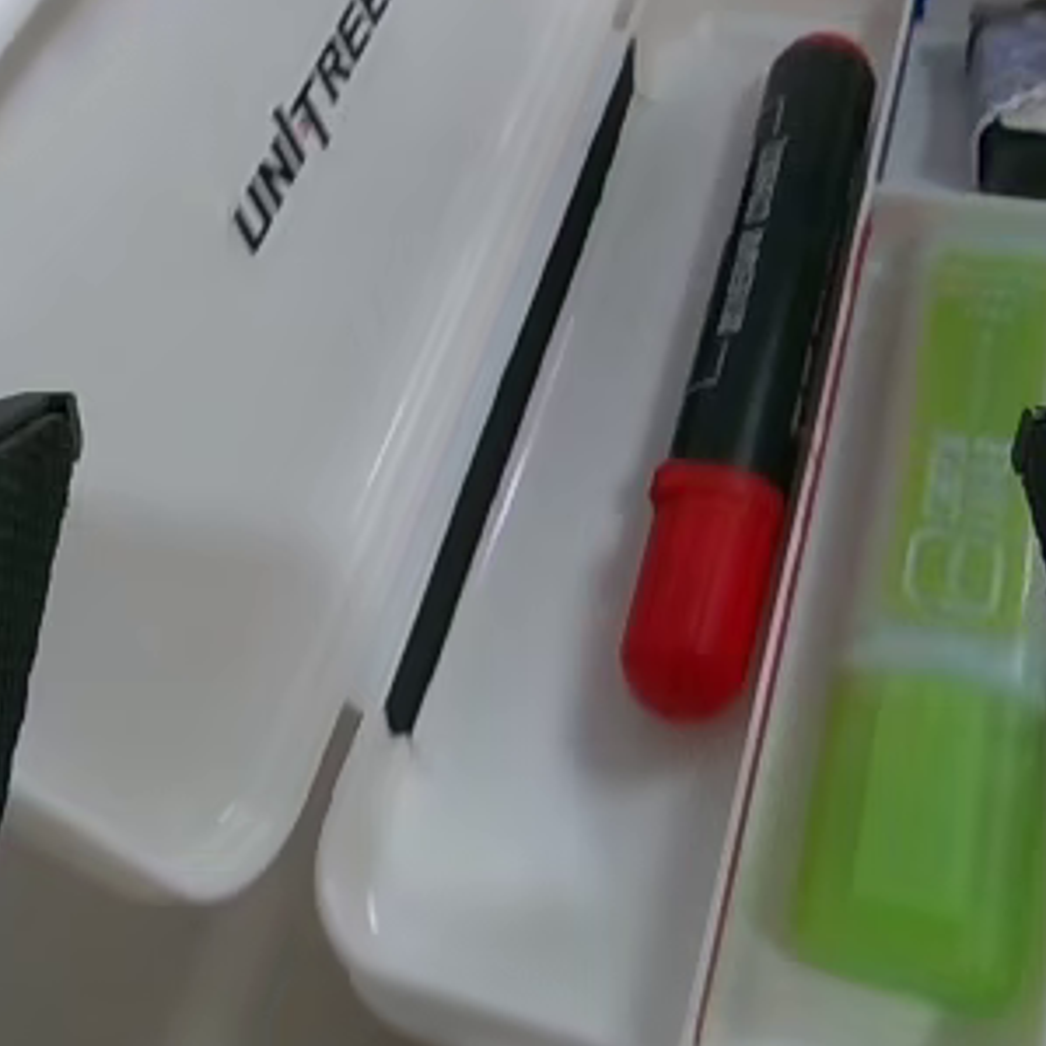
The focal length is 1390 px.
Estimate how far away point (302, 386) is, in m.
0.192
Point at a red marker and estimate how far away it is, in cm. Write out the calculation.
Position in the image: (743, 369)
Endpoints: (693, 364), (805, 389)
Apparent size = √((805 - 693)² + (389 - 364)²) = 115 px
True size ≈ 1.7 cm
Distance = focal length · true size / apparent size = 1390 · 1.7 / 115 = 20.5 cm
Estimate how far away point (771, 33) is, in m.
0.264
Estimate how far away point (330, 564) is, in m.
0.191
